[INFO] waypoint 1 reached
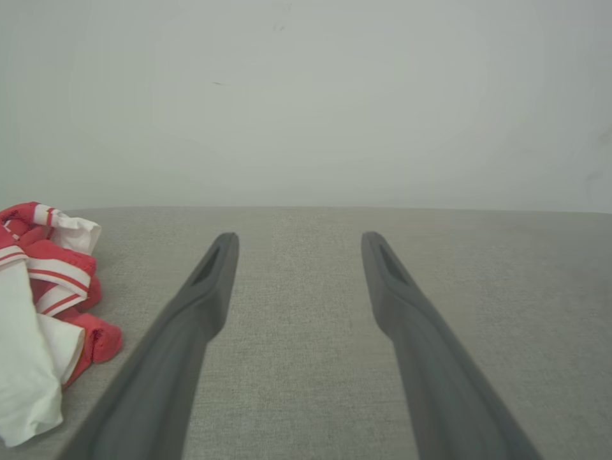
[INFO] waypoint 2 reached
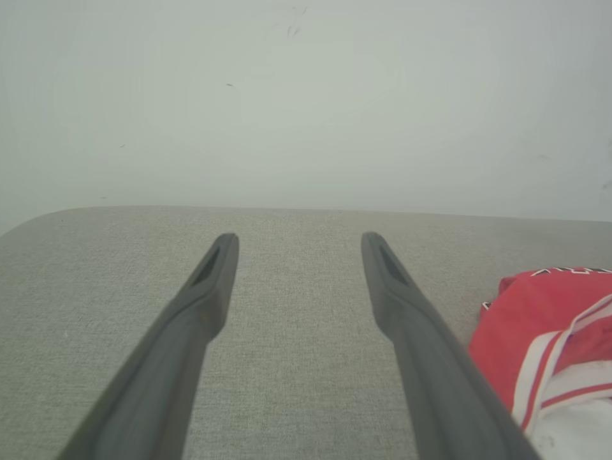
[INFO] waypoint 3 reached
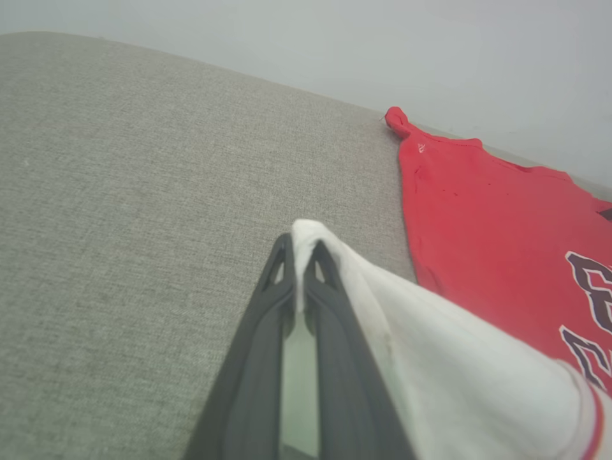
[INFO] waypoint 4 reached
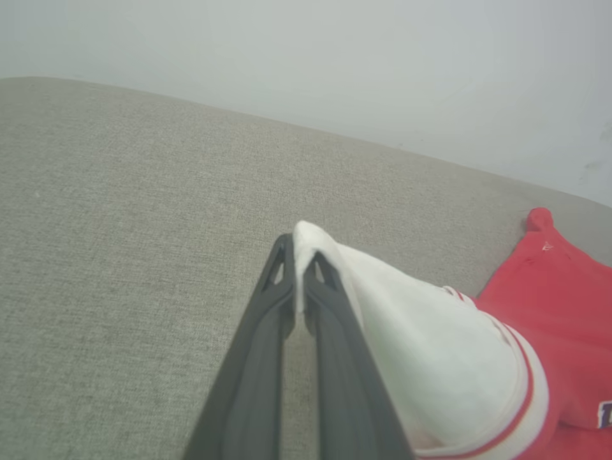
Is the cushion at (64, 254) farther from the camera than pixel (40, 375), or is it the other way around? The cushion at (64, 254) is the farther one.
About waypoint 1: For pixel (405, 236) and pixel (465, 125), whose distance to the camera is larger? I think pixel (465, 125).
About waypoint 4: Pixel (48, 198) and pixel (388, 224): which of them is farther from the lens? Farther: pixel (388, 224)
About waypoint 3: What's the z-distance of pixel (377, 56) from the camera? It's about 50.2 centimetres away.
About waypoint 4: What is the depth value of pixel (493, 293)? Around 26.6 centimetres.
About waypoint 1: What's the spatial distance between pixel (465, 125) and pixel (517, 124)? Best guess: 11.7 centimetres.
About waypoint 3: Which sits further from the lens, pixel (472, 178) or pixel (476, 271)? I'd go with pixel (472, 178).
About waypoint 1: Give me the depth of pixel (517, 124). It's roughly 62.9 centimetres from the lens.
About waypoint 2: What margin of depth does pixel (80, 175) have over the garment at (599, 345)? Estimated 41.3 centimetres.
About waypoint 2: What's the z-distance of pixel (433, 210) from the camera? Looks like 69.3 centimetres.
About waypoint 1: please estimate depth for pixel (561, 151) About 66.7 centimetres from the camera.
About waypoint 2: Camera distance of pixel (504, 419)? Looks like 5.3 centimetres.
